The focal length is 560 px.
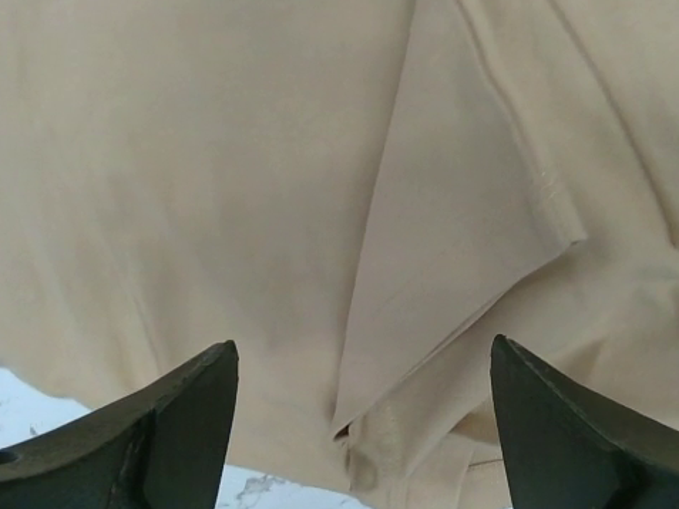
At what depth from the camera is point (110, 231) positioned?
25.1 cm

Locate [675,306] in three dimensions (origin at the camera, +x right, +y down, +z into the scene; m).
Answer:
(0.104, 0.016, 0.165)

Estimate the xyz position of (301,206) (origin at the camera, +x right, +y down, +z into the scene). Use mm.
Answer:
(-15, -18, 217)

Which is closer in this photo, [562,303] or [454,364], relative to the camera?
[562,303]

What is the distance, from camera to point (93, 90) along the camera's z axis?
225 millimetres

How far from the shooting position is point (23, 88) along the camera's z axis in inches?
9.24

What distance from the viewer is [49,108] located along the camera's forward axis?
235 millimetres

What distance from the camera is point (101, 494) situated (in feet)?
0.244

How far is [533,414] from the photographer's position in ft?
0.358

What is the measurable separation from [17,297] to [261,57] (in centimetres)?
18.5

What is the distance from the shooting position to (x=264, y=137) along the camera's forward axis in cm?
21.0

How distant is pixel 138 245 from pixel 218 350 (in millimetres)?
130

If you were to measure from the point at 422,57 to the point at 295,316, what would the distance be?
117mm

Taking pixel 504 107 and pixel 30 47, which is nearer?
pixel 504 107

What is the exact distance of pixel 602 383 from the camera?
176 millimetres

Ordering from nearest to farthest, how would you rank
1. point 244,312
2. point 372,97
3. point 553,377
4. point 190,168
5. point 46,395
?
1. point 553,377
2. point 372,97
3. point 190,168
4. point 244,312
5. point 46,395

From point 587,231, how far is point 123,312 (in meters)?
0.209

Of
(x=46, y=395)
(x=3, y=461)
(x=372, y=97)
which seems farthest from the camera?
(x=46, y=395)

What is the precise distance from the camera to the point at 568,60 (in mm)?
168

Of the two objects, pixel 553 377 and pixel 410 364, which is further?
pixel 410 364

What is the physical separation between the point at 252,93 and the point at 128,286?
0.113 meters

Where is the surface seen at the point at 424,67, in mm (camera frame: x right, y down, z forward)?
(27, -58, 176)

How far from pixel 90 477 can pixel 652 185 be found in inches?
6.72
